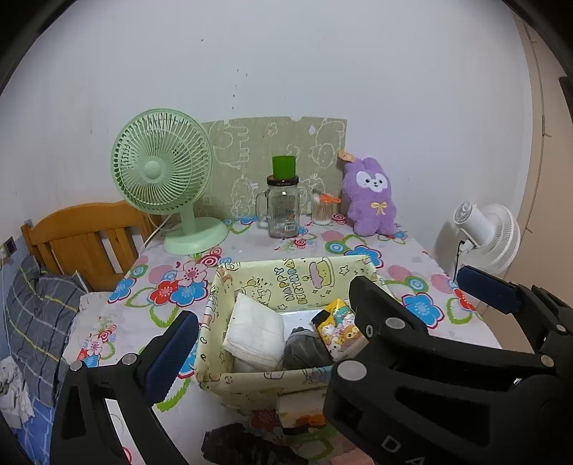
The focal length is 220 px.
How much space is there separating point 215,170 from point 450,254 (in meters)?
0.992

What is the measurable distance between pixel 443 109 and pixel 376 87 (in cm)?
26.6

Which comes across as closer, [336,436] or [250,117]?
[336,436]

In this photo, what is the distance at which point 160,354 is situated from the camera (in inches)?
2.73

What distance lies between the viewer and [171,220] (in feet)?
2.013

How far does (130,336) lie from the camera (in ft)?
0.878

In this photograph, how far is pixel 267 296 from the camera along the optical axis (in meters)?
0.291

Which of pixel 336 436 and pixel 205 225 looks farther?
pixel 205 225

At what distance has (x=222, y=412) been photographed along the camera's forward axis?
0.633 ft

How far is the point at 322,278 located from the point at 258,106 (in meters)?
0.470

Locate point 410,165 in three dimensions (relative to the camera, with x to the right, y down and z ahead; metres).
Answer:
(0.392, -0.272, 0.592)

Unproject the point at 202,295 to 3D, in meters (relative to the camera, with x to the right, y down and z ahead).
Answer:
(-0.151, 0.079, 0.361)

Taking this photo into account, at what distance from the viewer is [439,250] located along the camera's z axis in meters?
0.782

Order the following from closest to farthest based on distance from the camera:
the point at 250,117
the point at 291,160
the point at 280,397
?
the point at 280,397, the point at 291,160, the point at 250,117

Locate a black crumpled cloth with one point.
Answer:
(236, 442)

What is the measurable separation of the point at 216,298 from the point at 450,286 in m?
0.430

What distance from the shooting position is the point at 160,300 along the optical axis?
0.344 m

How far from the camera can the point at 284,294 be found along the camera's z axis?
0.957ft

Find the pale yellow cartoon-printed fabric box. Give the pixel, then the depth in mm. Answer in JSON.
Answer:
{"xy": [251, 381], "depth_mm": 143}
